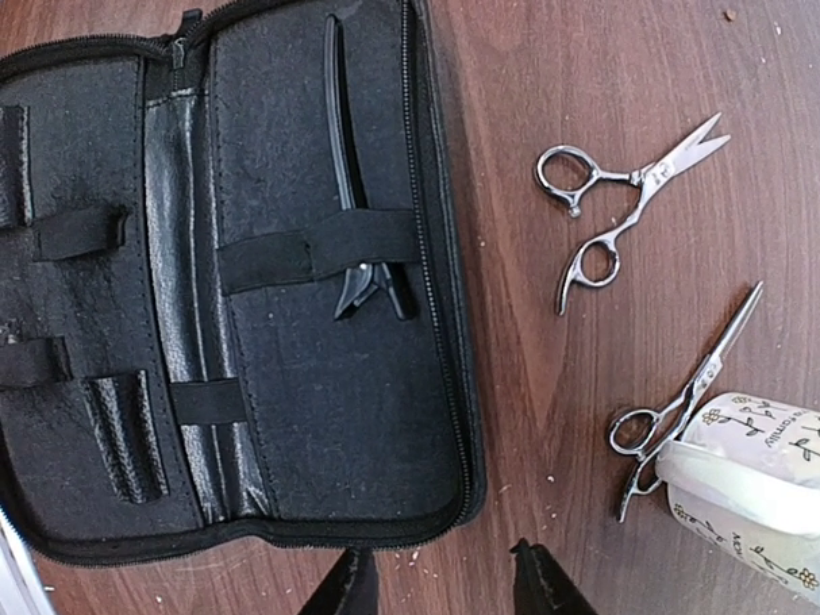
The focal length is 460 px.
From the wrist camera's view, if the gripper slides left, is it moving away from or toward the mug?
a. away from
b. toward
a
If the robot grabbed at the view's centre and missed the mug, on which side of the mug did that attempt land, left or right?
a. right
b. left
b
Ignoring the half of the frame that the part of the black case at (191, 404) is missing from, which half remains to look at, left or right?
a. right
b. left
b
